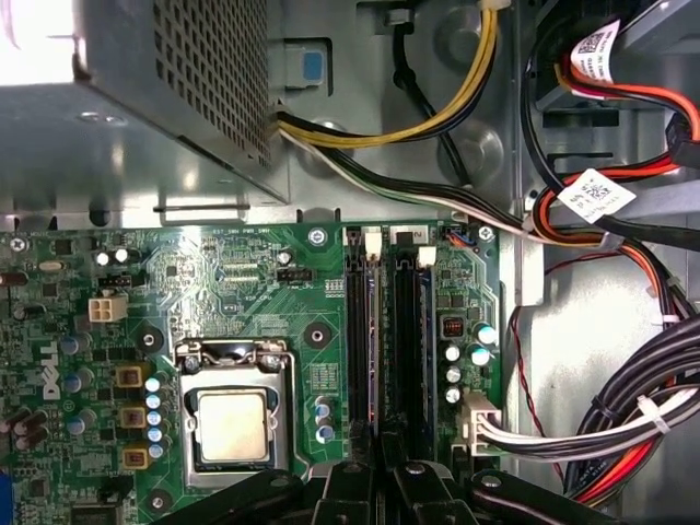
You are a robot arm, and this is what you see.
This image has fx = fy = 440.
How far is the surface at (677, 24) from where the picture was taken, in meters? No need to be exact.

Around 0.12 m.

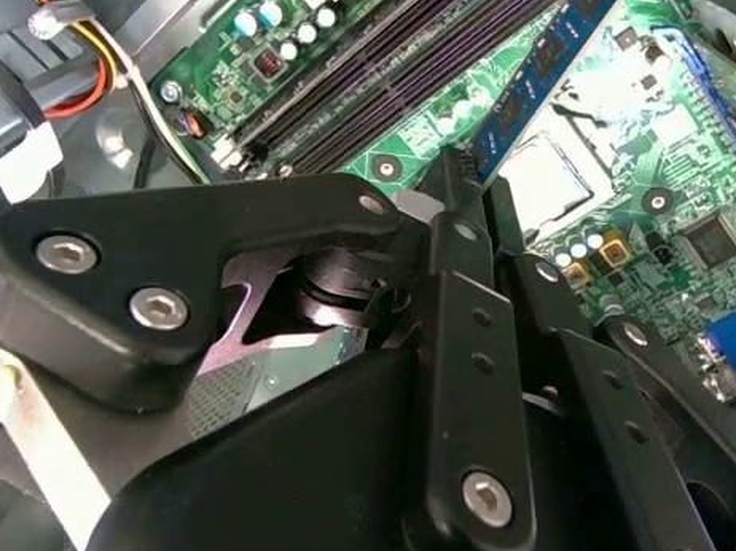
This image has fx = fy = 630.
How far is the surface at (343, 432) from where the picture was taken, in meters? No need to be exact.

Around 0.08 m.

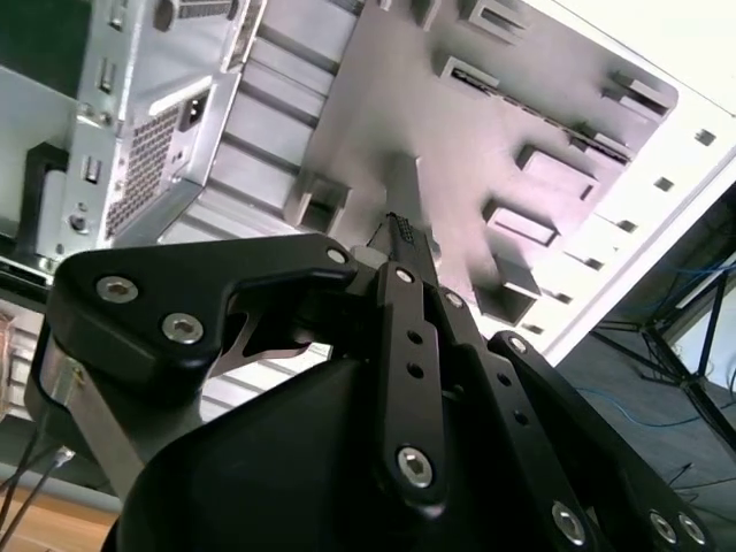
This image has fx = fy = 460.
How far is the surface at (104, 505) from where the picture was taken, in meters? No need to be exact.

Around 0.86 m.

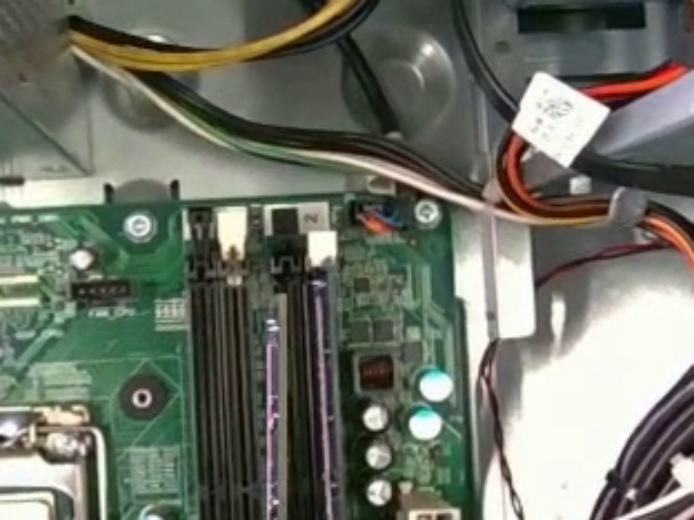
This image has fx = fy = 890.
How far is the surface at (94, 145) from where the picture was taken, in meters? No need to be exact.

Around 0.23 m.

